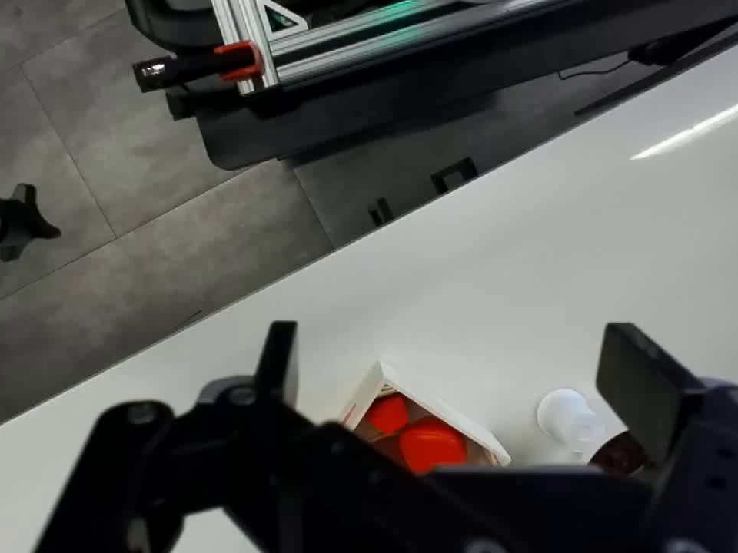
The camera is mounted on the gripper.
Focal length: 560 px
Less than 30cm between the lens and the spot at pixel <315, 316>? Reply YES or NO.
NO

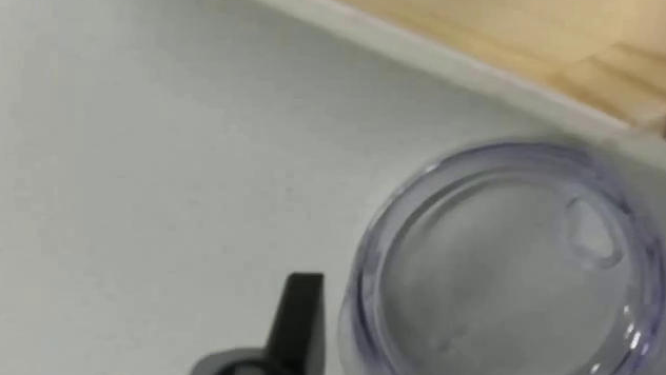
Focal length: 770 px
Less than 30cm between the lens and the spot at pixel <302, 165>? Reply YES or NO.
YES

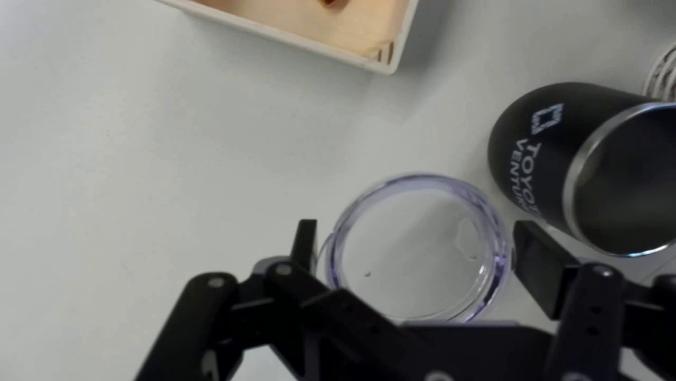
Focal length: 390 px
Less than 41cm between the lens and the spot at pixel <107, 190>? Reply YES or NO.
YES

